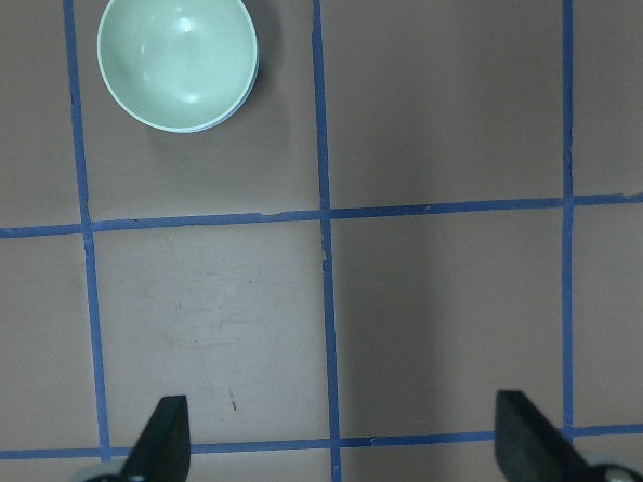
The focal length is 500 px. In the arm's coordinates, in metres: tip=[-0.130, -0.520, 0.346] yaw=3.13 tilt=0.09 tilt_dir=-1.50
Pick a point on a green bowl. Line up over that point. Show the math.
Green bowl: at (178, 44)
Spot straight below the gripper: (317, 271)
Error right in the picture ≈ -0.130 m
Error up in the picture ≈ 0.226 m
Picture right, in the arm's axes = (cos(yaw), sin(yaw)) = (cos(3.13), sin(3.13)) = (-1.000, 0.012)
Picture up, in the arm's axes = (-sin(yaw), cos(yaw)) = (-0.012, -1.000)
Move = error right × picture right + error up × picture up = -0.130 × (-1.000, 0.012) + 0.226 × (-0.012, -1.000) = (0.127, -0.228) m
Goal = tip + move = (-0.130, -0.520) + (0.127, -0.228) = (-0.003, -0.748) m
Length of the move = √(0.127² + (-0.228)²) = 0.261 m
Lined up before the move (within 0.02 m)? 0.261 ≥ 0.02, so no
